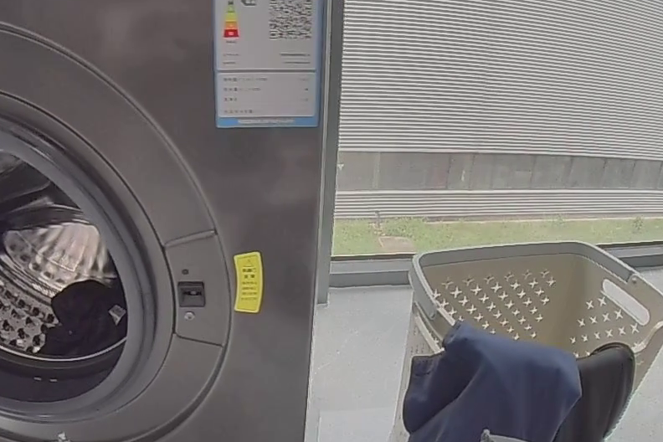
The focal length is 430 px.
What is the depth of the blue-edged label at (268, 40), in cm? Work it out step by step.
True span: about 6.7 cm
Endpoints: (214, 40), (322, 40)
Span in pixels = 322 - 214 = 108 px
Depth = focal length * true span / span in pixels = 430 * 6.7 / 108 = 26.7 cm
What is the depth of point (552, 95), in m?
1.05
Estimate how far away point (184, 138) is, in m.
0.28
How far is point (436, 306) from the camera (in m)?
0.52
